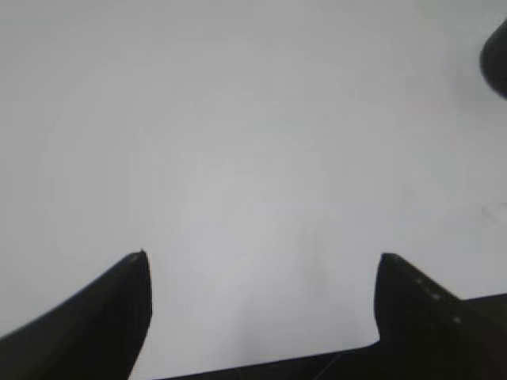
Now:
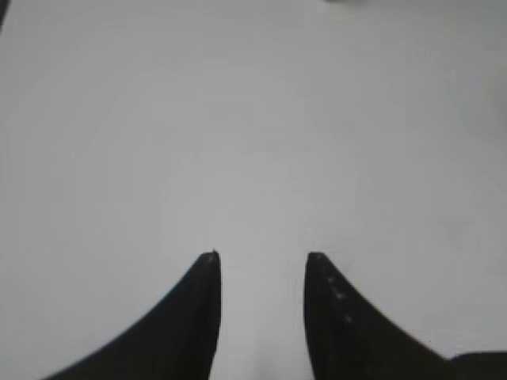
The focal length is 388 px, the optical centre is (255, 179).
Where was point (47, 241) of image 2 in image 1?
[56, 249]
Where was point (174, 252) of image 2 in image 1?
[173, 250]
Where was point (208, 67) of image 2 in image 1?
[187, 65]
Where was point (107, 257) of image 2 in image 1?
[113, 259]
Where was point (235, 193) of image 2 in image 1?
[223, 191]
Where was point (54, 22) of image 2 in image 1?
[29, 26]
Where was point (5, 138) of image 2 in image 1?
[1, 152]
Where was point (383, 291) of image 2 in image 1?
[359, 271]
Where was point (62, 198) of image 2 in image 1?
[64, 207]
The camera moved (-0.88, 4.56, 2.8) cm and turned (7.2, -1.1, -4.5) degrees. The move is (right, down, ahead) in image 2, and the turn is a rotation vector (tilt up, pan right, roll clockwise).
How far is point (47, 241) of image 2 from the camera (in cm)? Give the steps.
Match in image 1: (56, 249)
Lens distortion: small
Corrected for the turn = (56, 249) rotated by (-7.2, 1.1, 4.5) degrees = (53, 284)
Disparity in y = 284 − 241 = 43 px
Pixels from centre = 284 − 179 = 105 px
Depth = (focal length × move down − pixels from centre × move ahead) / disparity = (388 × 4.56 − 105 × 2.8) / 43 = (1769.28 − 294) / 43 = 1475.28 / 43 = 34.3 cm
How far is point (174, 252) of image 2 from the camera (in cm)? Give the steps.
Match in image 1: (173, 250)
Lens distortion: small
Corrected for the turn = (173, 250) rotated by (-7.2, 1.1, 4.5) degrees = (171, 295)
Disparity in y = 295 − 252 = 43 px
Pixels from centre = 295 − 179 = 116 px
Depth = (focal length × move down − pixels from centre × move ahead) / disparity = (388 × 4.56 − 116 × 2.8) / 43 = (1769.28 − 324.8) / 43 = 1444.48 / 43 = 33.6 cm
